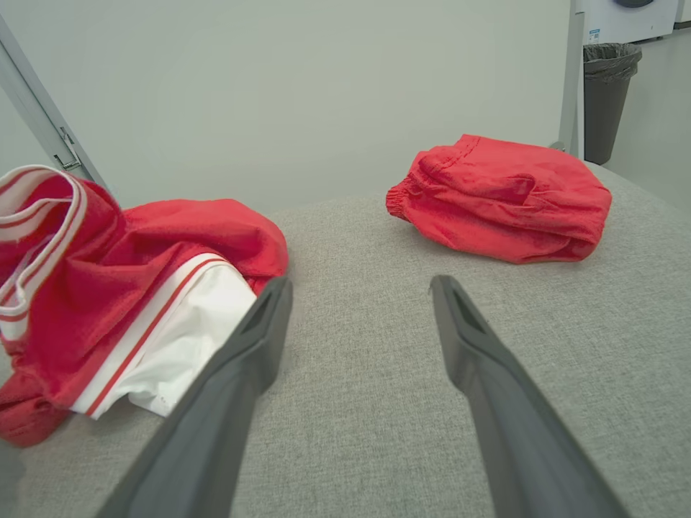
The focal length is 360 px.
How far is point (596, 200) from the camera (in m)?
0.234
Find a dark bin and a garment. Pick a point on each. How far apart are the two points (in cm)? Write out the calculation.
Dark bin: pixel (610, 92), depth ≈ 91.7 cm
Garment: pixel (504, 200), depth ≈ 25.8 cm
Offset in the image plane ≈ 70.5 cm
Depth offset = 91.7 - 25.8 = 65.9 cm
Total distance = √(offset in the image plane² + depth offset²) = √(70.5² + 65.9²) = 96.5 cm
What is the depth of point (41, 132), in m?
0.638
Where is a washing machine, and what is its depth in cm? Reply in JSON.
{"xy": [622, 20], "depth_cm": 190.6}
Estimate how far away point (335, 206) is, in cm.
40.4
